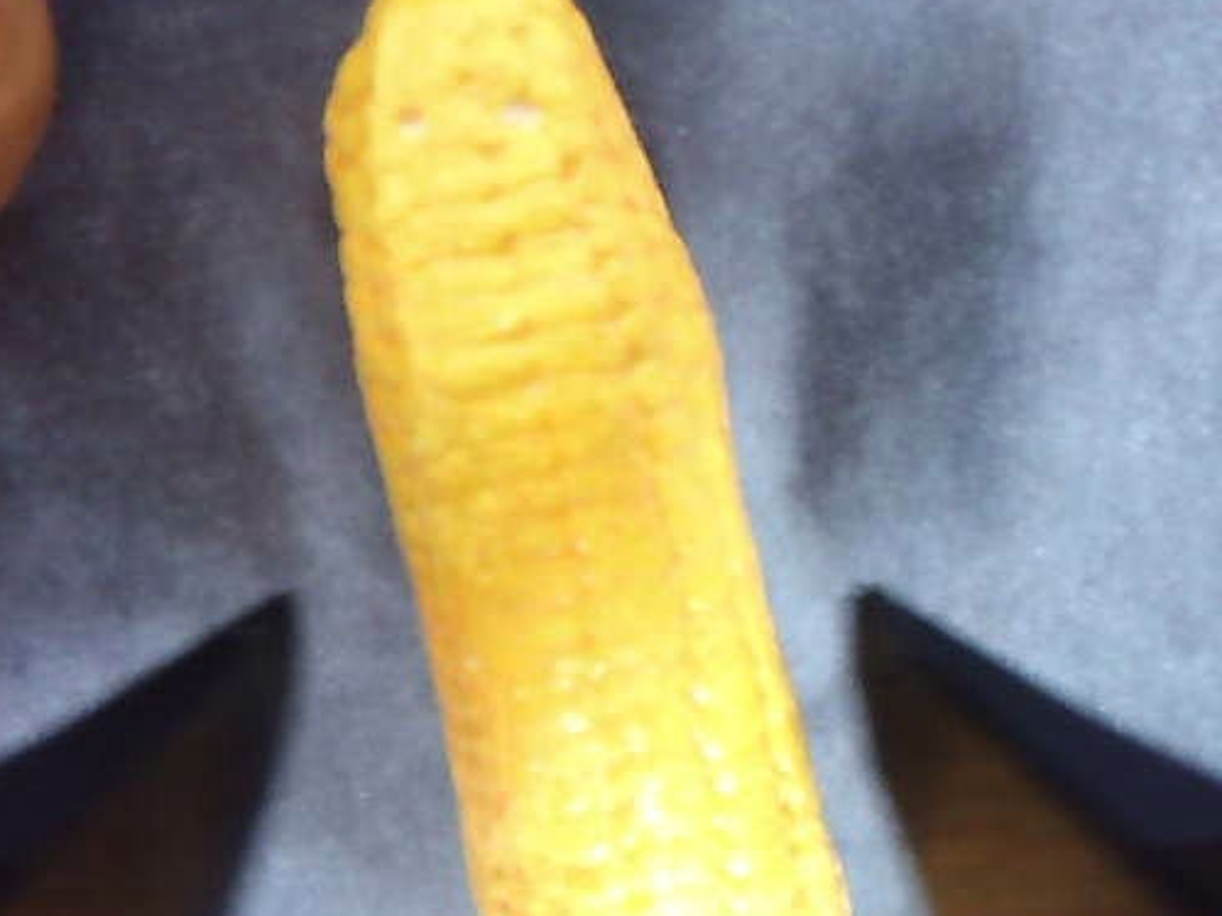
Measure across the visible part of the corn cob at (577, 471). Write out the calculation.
Actual span: about 3.7 cm
Opposite edges: (392, 515), (730, 435)
Span in pixels = sqrt((730 - 392)^2 + (515 - 435)^2) = 347 px
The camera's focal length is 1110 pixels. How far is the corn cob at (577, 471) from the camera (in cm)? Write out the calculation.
Distance from the camera = focal length * actual span / span in pixels = 1110 * 3.7 / 347 = 11.8 cm
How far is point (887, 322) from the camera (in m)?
0.148
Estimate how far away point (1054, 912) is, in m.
0.089
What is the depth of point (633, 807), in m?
0.110
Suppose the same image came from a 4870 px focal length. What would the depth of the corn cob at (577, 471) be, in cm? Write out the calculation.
Distance from the camera = focal length * actual span / span in pixels = 4870 * 3.7 / 347 = 51.9 cm
